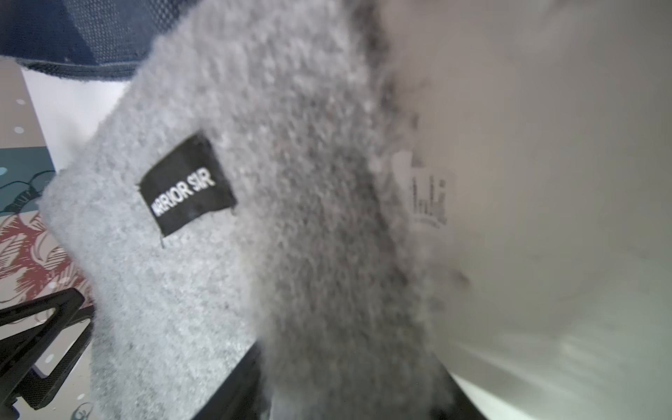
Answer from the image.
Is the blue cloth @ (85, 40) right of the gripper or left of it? I'd say left.
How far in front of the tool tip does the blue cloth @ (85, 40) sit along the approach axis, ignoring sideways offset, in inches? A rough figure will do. Around 4 in forward.
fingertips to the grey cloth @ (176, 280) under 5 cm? no
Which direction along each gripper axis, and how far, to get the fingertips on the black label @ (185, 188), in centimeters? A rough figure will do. Move the gripper 5 cm to the left, 6 cm up and 1 cm forward.
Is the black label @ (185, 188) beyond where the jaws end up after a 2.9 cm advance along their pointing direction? no
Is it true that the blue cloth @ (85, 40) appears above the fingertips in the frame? Yes.
